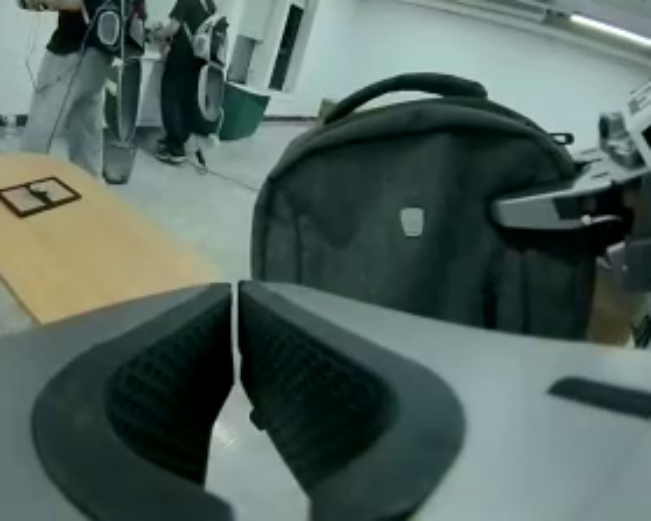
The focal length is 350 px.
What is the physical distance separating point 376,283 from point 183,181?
2.02m

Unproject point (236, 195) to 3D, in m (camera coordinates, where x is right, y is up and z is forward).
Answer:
(-0.556, 0.398, 2.191)

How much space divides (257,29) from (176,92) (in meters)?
1.94

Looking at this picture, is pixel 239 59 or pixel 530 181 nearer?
pixel 530 181

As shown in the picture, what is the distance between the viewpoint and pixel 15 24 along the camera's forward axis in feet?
4.04

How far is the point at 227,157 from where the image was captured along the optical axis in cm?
262.5

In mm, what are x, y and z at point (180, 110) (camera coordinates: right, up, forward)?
(-980, 987, 2122)

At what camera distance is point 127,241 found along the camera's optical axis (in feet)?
2.67

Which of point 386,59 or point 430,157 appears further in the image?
point 386,59

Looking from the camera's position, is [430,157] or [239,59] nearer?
[430,157]

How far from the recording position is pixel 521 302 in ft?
1.03

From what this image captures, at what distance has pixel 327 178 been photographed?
29.3 centimetres

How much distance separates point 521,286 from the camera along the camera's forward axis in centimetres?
31.0

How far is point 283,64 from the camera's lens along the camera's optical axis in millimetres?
4019

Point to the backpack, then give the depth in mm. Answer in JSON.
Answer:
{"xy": [428, 211], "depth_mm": 300}

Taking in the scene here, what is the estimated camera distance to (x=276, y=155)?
10.022ft

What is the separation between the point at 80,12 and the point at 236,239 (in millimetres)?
1292

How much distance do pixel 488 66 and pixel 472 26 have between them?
58.3cm
